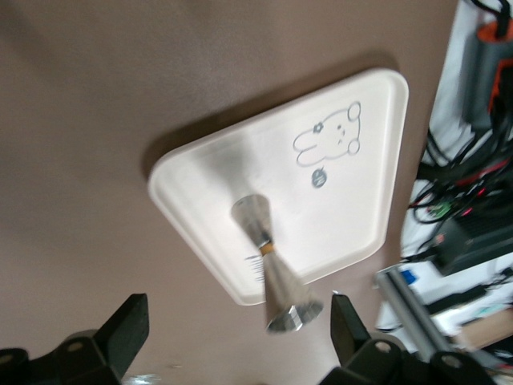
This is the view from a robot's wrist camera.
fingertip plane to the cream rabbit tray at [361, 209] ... 216 millimeters.
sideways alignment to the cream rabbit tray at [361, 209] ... Right 134 millimeters.
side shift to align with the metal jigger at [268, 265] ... Right 18 millimeters.
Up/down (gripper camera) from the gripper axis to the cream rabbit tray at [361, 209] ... Up.
